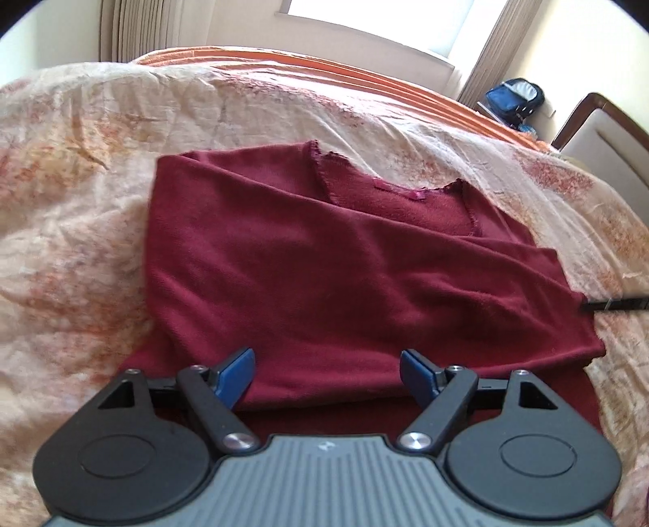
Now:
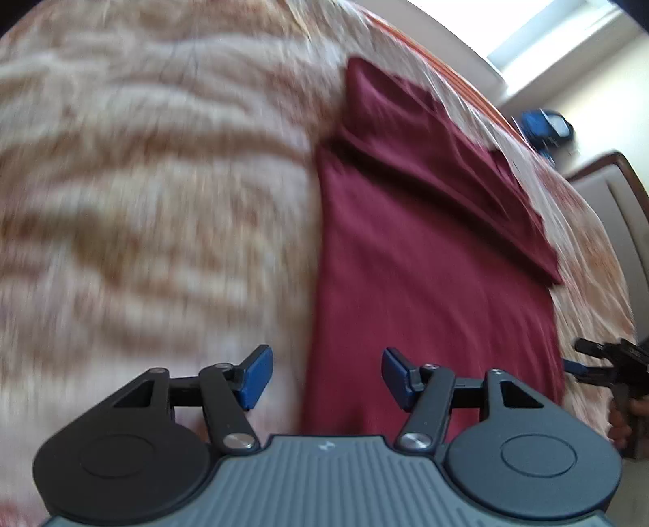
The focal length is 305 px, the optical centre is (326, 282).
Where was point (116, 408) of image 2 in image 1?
on the gripper
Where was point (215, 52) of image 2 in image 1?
out of view
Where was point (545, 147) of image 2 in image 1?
[521, 119]
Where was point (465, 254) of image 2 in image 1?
hidden
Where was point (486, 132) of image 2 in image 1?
[442, 155]
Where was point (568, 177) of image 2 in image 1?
[556, 143]
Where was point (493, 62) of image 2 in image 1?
[437, 52]
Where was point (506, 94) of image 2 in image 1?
[462, 81]
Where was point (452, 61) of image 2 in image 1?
[397, 68]
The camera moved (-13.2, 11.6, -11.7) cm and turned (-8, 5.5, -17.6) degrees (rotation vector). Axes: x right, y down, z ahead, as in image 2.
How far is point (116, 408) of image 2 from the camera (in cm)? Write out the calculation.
Match in image 1: it moves with the camera, so can't triangulate
Depth by eye ≈ 6.2 cm
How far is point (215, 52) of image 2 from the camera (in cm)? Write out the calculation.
Match in image 1: out of view, so can't triangulate
Depth by eye ≈ 18.0 cm
